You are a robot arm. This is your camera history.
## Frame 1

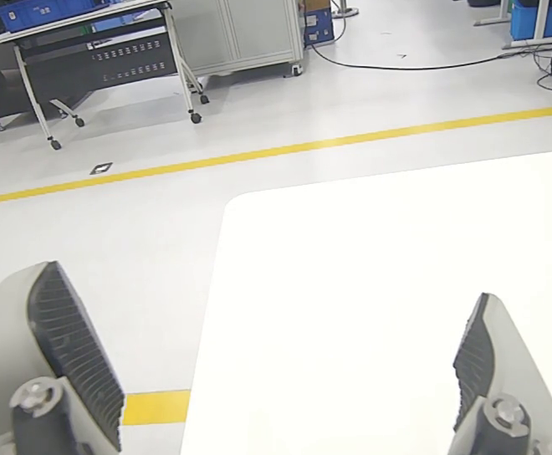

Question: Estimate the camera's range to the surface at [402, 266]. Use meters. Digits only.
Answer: 0.39

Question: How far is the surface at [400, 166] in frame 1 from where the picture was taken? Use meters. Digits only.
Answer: 1.84

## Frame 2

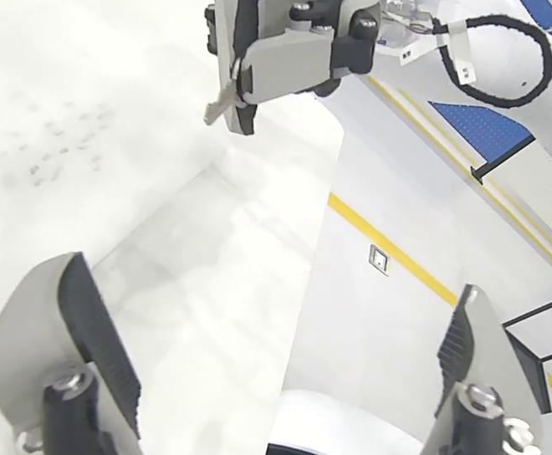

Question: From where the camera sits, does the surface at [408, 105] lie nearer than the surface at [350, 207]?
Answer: no

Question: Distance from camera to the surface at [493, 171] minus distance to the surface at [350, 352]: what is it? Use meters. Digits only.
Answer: 1.91

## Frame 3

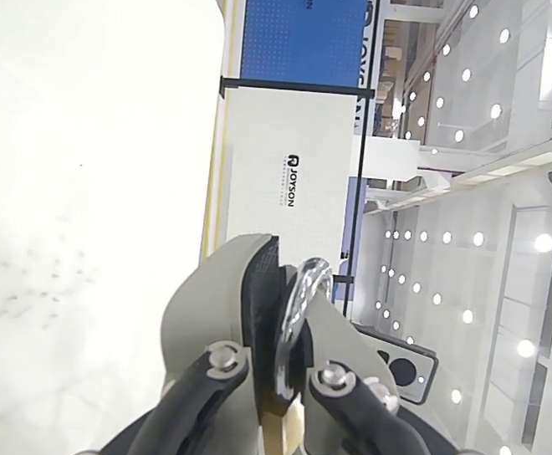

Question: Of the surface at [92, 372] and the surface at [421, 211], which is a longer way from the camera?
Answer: surface at [421, 211]

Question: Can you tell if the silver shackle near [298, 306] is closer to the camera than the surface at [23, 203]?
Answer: yes

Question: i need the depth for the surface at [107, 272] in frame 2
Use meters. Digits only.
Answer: 0.28

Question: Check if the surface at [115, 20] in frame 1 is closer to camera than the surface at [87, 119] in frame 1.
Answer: yes

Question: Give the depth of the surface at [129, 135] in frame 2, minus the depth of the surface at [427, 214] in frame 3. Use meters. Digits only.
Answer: -6.75

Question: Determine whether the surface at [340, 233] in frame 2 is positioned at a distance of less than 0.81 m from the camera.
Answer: no

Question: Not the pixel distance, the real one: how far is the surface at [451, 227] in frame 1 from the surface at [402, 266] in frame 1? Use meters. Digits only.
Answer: 0.08

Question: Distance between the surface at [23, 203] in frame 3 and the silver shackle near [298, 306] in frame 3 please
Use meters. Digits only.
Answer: 0.21

